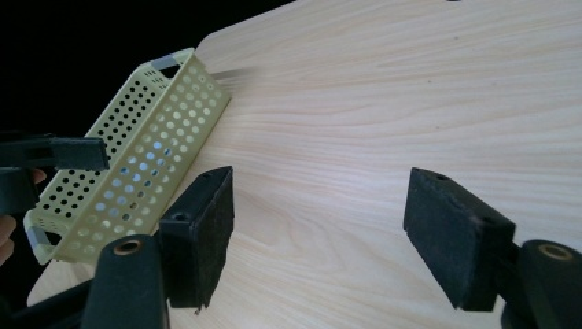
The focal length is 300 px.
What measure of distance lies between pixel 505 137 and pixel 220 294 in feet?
0.80

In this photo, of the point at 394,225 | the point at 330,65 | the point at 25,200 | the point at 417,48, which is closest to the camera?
the point at 25,200

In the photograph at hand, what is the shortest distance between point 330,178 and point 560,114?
0.500 ft

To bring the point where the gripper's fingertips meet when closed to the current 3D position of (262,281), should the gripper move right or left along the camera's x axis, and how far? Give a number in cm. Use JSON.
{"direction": "left", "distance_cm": 3.1}

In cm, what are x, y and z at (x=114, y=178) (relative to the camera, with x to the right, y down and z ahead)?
(-19.5, 1.6, 32.9)

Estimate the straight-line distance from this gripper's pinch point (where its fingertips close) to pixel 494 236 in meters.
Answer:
0.06

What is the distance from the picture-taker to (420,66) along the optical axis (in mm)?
255

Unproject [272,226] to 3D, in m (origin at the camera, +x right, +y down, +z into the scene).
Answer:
(-0.016, 0.054, 0.259)

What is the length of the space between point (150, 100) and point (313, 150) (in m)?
0.39

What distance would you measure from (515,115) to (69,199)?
565mm

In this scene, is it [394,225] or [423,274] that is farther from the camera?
[394,225]

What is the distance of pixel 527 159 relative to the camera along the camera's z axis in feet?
0.56

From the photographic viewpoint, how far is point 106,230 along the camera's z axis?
12.99 inches

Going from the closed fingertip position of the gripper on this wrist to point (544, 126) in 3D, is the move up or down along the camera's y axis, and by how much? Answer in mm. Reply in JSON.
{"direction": "up", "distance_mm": 29}

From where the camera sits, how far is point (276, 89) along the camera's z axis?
0.37m

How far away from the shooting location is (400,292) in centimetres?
17.4

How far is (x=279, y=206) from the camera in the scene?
267mm

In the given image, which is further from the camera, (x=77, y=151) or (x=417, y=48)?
(x=417, y=48)

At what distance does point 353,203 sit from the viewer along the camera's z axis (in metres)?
0.22

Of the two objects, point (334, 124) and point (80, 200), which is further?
point (80, 200)

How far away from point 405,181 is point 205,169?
0.25 meters

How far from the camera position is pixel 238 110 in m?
0.41

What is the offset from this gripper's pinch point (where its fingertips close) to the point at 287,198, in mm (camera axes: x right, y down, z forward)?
(-11, 24, 154)

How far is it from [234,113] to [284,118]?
4.19 inches

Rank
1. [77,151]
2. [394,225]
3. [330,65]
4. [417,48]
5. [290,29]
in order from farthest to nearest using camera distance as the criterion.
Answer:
[290,29] > [330,65] > [417,48] > [77,151] > [394,225]

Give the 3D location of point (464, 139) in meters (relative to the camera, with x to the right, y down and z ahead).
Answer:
(0.117, -0.017, 0.199)

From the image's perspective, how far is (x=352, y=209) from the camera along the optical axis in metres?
0.22
